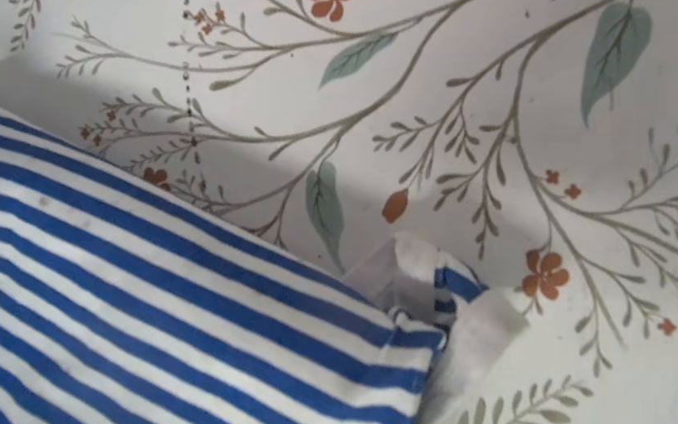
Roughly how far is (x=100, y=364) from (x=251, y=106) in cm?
8.7

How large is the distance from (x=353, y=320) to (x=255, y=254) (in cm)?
3.8

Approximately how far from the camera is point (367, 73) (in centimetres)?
17.4

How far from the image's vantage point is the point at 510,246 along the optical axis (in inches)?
6.01

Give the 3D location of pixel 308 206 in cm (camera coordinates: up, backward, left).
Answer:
(0.2, -18.2, 0.9)

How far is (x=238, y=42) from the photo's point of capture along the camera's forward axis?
0.196 meters

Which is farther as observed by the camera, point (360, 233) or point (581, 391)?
point (360, 233)

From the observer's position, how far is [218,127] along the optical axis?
0.651ft

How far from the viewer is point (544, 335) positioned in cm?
14.8

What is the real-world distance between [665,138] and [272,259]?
4.47 inches

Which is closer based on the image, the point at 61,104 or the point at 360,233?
the point at 360,233

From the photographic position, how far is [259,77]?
0.630 feet

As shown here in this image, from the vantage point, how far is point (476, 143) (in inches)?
6.21

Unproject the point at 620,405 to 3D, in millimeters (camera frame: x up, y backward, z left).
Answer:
(-48, -139, -75)

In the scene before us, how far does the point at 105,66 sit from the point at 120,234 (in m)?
0.079

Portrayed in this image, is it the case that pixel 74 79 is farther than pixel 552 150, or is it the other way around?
pixel 74 79

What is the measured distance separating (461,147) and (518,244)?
0.032m

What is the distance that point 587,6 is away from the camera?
14.5cm

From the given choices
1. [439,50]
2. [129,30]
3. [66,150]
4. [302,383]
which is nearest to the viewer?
[302,383]

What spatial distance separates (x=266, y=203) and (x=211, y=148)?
2.9 cm

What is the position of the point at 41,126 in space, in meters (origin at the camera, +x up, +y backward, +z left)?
(0.033, -0.235, 0.116)

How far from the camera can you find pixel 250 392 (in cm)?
15.0

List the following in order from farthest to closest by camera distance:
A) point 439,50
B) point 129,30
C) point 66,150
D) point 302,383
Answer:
point 129,30 > point 66,150 > point 439,50 > point 302,383
